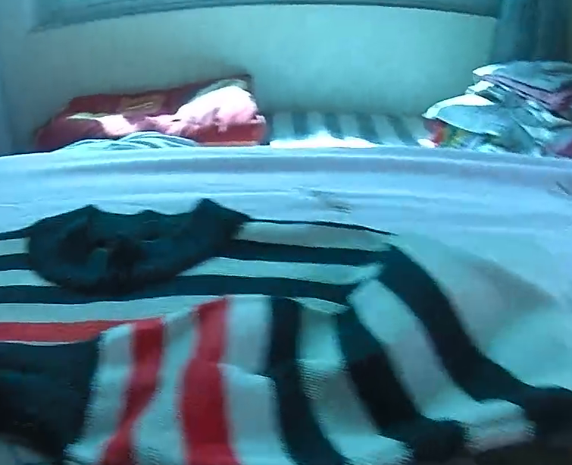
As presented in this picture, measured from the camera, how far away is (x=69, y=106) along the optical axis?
1699 millimetres

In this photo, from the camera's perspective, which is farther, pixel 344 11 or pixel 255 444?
pixel 344 11

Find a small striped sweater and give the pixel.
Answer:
(123, 322)

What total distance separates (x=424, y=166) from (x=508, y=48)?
1521mm

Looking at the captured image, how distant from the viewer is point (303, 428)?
19.8 centimetres

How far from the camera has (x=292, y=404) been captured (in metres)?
0.208

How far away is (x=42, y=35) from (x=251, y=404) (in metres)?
1.957

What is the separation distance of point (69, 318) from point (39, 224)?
0.427 feet

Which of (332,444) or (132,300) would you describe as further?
(132,300)

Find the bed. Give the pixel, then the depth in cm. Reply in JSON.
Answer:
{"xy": [456, 193], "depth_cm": 44.0}

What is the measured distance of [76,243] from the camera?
36.0cm

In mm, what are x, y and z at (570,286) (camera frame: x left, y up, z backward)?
(-175, -26, -318)

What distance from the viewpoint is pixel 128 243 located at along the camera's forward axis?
0.347 m

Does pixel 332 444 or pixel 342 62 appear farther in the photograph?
pixel 342 62

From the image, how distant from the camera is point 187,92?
1772 millimetres

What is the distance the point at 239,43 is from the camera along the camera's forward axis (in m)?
1.838

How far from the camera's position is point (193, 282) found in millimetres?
317

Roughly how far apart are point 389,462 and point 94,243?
25.5 cm

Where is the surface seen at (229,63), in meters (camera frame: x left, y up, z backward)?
(0.191, 0.579, -1.859)
